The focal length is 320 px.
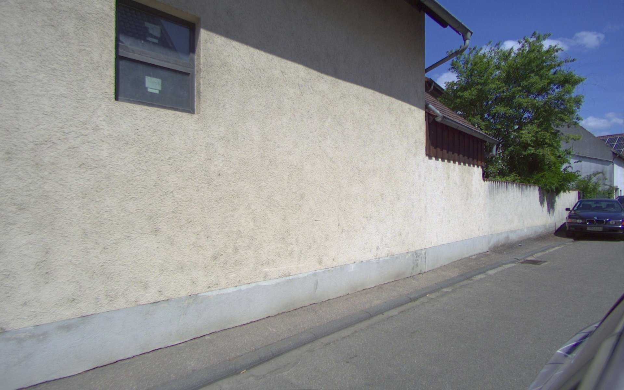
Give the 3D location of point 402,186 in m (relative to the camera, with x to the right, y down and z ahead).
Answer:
(1.73, -0.09, 5.89)

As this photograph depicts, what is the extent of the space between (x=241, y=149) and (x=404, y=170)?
3.35 m

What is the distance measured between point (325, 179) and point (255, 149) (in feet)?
3.96

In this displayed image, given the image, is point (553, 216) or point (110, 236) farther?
point (553, 216)

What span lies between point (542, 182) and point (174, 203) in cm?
1339

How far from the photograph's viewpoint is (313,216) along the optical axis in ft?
14.6

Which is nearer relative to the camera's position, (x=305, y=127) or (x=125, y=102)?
(x=125, y=102)

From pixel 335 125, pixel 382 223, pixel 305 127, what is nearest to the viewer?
pixel 305 127

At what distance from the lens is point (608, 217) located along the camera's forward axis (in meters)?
11.1

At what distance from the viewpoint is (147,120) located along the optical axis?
10.2 feet

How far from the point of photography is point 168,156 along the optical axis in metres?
3.21

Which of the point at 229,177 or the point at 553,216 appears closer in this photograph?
the point at 229,177

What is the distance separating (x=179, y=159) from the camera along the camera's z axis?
328 centimetres

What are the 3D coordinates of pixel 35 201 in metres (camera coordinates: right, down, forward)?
(-2.15, 0.08, 2.54)

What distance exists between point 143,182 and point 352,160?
3.02m

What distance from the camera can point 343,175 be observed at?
4.88 m

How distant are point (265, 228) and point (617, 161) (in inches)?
1233

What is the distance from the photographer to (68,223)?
8.72 ft

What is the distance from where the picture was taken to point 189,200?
3349mm

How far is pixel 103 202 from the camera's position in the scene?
2856 millimetres

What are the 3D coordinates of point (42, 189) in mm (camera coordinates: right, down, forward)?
(-2122, -13, 2579)

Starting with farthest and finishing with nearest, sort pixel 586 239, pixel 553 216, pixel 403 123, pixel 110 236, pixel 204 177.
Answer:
pixel 553 216, pixel 586 239, pixel 403 123, pixel 204 177, pixel 110 236

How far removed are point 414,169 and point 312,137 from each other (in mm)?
2613
